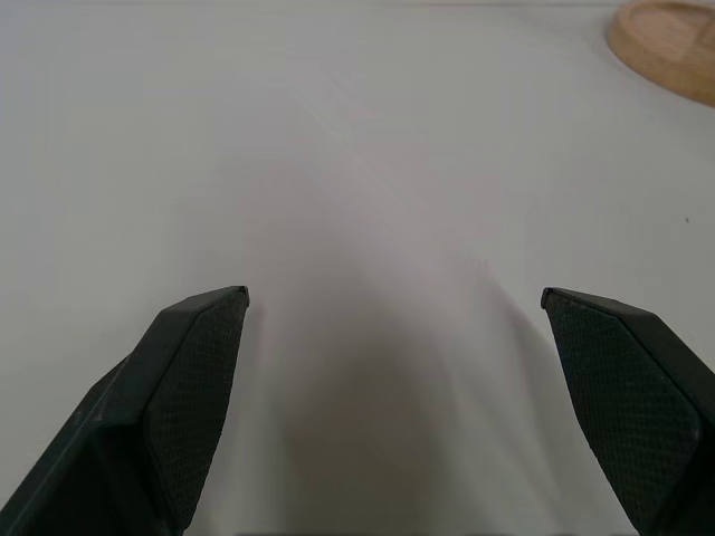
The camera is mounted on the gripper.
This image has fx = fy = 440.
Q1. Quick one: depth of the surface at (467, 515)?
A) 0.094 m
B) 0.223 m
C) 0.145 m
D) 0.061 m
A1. A) 0.094 m

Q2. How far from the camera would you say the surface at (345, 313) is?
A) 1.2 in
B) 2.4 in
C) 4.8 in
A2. C) 4.8 in

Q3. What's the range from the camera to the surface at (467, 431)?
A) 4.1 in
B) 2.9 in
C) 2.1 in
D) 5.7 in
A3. A) 4.1 in

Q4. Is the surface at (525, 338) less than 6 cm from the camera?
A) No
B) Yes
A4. A) No

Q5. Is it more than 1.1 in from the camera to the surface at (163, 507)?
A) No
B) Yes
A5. B) Yes

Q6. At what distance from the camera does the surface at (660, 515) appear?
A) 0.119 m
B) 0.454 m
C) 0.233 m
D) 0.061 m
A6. D) 0.061 m

